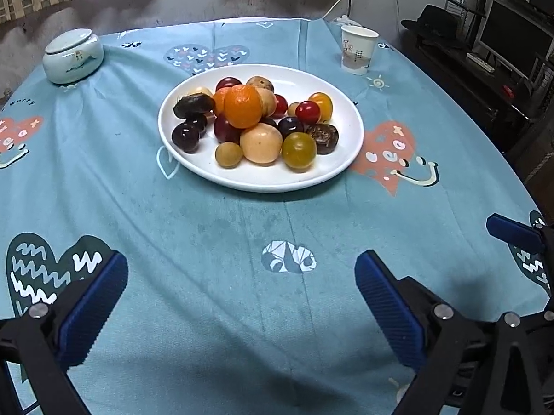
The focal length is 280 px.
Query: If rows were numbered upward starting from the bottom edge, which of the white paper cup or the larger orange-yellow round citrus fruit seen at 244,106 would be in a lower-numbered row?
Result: the larger orange-yellow round citrus fruit
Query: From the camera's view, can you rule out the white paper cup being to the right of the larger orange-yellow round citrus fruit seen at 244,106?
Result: no
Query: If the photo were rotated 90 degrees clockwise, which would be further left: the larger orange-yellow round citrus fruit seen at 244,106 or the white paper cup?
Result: the larger orange-yellow round citrus fruit
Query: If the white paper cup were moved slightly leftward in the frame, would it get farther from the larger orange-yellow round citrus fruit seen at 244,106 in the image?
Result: no
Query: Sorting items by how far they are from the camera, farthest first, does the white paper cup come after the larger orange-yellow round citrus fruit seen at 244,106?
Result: no
